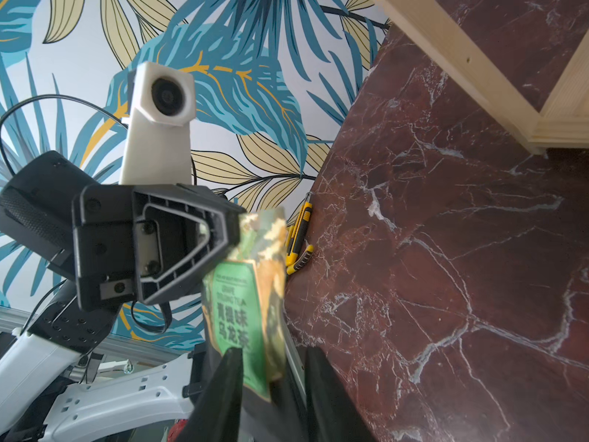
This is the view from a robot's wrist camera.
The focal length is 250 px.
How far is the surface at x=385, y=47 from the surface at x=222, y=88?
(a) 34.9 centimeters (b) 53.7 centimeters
a
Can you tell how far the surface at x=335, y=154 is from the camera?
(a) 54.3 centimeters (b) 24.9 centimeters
a
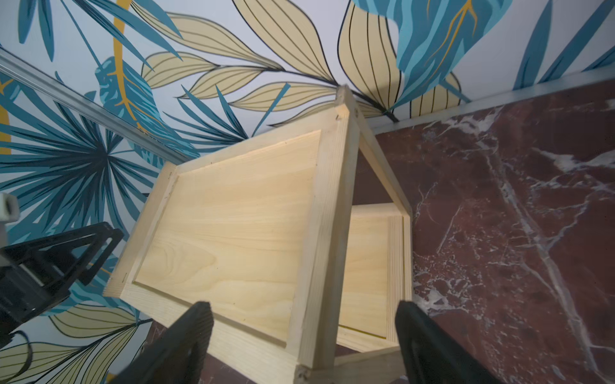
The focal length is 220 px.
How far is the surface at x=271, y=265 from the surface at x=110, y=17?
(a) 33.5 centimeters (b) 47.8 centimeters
b
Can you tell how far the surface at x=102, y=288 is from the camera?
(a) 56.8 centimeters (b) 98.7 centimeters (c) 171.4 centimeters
a
